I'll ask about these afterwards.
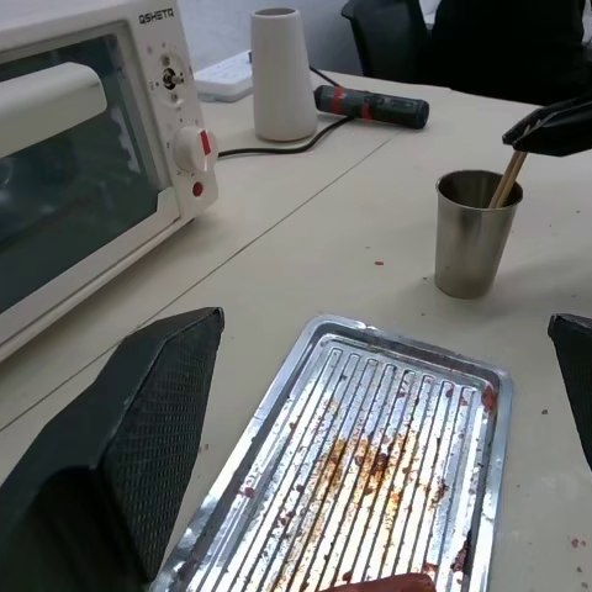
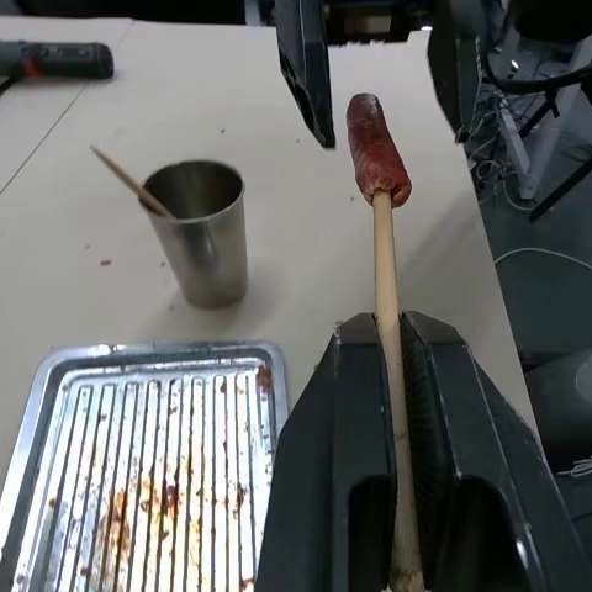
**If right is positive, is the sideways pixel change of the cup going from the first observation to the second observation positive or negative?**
negative

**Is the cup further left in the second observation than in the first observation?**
yes

